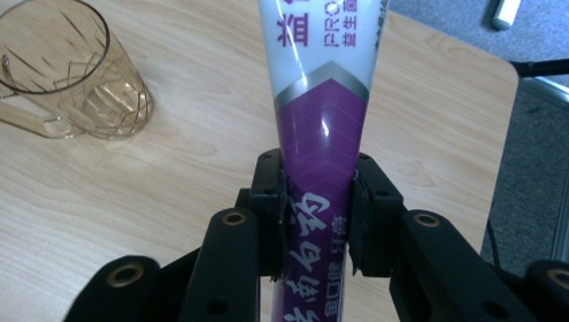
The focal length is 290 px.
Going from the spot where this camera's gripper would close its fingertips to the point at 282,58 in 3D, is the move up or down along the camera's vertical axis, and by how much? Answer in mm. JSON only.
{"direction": "up", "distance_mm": 34}

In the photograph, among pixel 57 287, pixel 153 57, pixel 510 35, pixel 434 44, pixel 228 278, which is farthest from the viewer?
pixel 510 35

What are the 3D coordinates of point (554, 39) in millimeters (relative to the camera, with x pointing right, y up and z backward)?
(1058, 473, -1135)

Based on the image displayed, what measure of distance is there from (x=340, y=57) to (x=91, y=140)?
0.935 feet

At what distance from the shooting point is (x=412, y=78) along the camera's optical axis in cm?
32.9

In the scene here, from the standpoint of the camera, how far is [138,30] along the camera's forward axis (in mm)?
318

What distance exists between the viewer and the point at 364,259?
0.263 ft

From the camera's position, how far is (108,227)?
259mm

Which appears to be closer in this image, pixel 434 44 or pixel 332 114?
pixel 332 114

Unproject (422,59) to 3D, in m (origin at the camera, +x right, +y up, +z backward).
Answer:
(0.160, 0.117, -0.337)

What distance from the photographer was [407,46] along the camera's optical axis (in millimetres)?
341

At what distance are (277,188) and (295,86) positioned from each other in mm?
28

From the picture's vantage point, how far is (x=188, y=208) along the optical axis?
10.61 inches

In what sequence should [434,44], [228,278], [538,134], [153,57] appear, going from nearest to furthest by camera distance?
[228,278], [153,57], [434,44], [538,134]

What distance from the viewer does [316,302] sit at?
93mm

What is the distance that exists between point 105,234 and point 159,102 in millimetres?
134

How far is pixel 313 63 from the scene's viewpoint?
0.250 feet

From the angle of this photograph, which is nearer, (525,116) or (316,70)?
(316,70)

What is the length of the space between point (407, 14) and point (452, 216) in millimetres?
1070

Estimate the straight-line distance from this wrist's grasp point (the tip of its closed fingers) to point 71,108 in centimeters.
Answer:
19.0

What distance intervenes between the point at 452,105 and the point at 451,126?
27mm

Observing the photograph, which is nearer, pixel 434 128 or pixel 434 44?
pixel 434 128

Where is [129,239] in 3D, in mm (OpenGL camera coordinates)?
(-137, -70, -258)

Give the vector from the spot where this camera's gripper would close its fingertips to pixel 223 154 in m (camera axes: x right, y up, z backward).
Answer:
(-0.068, 0.012, -0.174)

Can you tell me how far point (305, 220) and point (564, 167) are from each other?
1.334m

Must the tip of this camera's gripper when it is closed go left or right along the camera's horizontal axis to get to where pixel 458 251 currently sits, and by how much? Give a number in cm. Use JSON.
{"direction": "right", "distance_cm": 2.7}

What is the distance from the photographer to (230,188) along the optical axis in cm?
27.8
